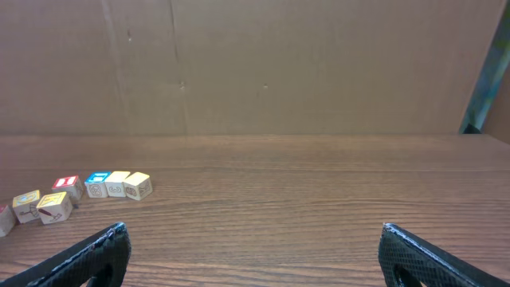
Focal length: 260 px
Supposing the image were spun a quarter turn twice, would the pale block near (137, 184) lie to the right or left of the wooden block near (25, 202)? Left
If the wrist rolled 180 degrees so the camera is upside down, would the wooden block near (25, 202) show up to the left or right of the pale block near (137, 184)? Right
